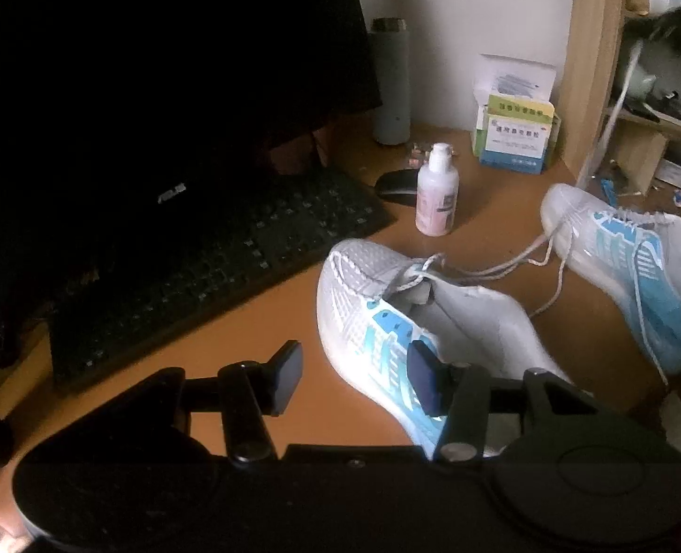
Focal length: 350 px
What is the Euclidean distance between the black mouse at [396, 188] and point [206, 421]? [cm]
=> 34.1 centimeters
I want to know how far the cluttered wooden shelf at [588, 82] is from the camera. [cm]
=> 36.4 centimeters
Measure how far point [344, 203] and the orange desk at [269, 326] are from each other. [cm]
=> 17.5 centimeters
In this picture, how far from the camera is the white bottle at [437, 195]? [cm]
=> 34.9 centimeters
depth check: the black keyboard at [213, 256] vs the black mouse at [396, 188], which is farther
=> The black mouse
camera to the grey flask at [391, 82] distance pls
[cm]
=> 46.9 centimeters
